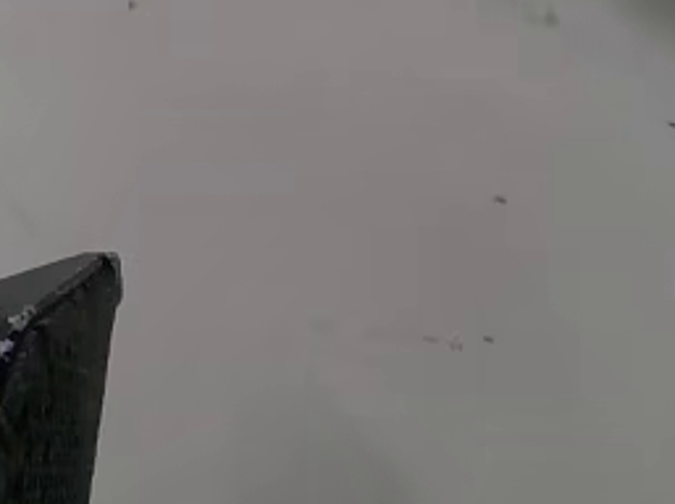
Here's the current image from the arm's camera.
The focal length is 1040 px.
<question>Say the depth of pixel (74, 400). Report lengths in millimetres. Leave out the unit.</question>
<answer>85</answer>
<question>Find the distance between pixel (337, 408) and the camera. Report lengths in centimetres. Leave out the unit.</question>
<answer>12.8</answer>
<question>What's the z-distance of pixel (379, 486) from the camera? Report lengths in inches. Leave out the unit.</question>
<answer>4.8</answer>
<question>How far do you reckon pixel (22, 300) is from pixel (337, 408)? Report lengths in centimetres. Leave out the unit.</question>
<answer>5.5</answer>
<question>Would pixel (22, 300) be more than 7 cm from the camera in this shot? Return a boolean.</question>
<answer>true</answer>
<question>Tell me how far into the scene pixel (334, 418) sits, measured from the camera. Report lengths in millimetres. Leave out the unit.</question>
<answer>127</answer>
